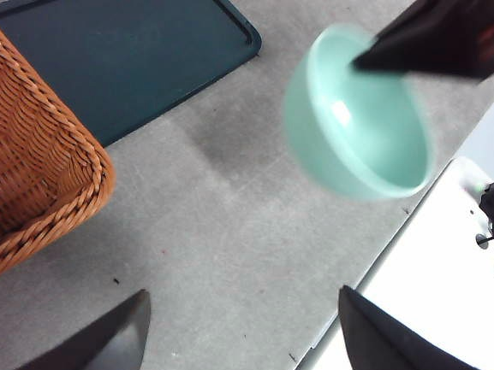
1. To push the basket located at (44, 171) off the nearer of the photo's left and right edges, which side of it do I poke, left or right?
right
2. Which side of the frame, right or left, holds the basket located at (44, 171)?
left
